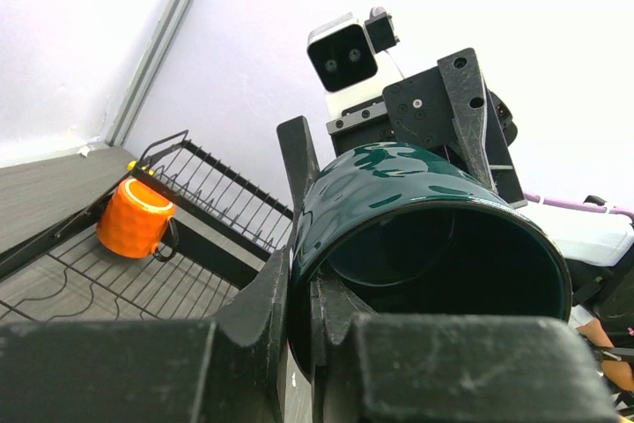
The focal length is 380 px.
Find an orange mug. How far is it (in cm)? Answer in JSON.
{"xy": [140, 211], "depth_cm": 51.6}
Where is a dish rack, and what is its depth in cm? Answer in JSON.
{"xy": [56, 279], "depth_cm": 45.1}
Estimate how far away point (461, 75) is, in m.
0.221
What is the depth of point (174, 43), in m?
0.788
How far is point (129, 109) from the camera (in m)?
0.828
